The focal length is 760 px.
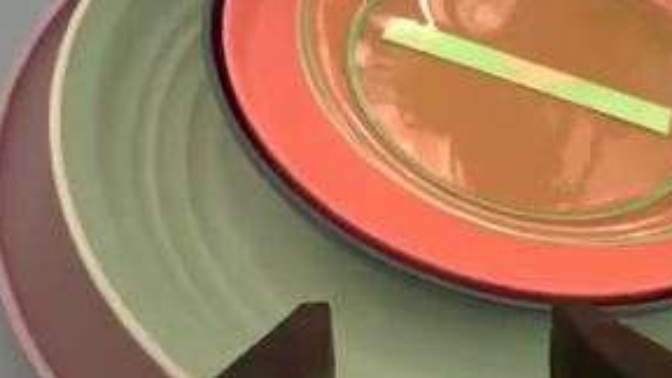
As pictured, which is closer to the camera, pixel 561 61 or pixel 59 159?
pixel 59 159

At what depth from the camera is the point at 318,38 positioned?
9.70 inches

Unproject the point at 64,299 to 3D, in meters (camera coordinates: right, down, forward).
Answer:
(-0.073, 0.030, 0.207)

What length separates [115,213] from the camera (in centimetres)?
20.8

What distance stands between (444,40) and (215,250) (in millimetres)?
110

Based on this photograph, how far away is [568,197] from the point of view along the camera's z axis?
0.228 meters

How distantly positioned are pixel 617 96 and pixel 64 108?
176mm

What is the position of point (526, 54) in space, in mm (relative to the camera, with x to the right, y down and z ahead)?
(67, -47, 265)

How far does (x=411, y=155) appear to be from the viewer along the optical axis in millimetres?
231

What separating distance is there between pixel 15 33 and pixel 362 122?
13.7cm

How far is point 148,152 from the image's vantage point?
227mm

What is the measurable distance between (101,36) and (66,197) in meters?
0.063

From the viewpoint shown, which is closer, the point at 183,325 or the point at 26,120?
the point at 183,325

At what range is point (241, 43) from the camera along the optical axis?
23.1cm

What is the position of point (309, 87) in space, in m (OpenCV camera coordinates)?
(-0.008, -0.030, 0.231)

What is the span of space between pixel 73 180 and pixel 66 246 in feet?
0.075

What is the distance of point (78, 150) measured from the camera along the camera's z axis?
211 millimetres

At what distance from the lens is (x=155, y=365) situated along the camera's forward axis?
191 mm

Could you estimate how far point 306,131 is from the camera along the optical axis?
0.218 m

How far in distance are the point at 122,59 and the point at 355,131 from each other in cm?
7.6

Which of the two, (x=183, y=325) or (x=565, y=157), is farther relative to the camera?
(x=565, y=157)
